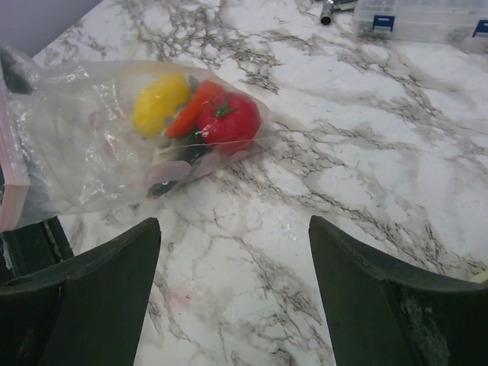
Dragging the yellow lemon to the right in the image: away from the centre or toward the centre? toward the centre
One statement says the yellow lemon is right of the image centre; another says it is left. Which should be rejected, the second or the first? the first
